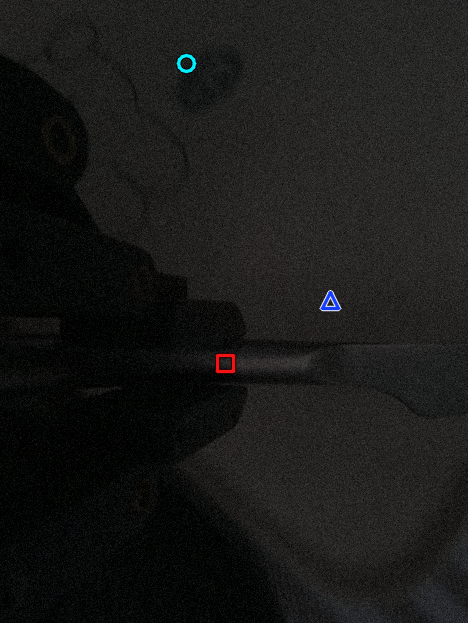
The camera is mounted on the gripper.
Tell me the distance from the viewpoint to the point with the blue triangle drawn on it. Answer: Estimated at 16.4 centimeters.
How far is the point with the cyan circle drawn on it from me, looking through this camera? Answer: Roughly 16.3 centimeters from the viewpoint.
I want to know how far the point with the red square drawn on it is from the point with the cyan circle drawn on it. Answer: They're about 12.7 centimeters apart.
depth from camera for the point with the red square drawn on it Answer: 9.7 centimeters or so.
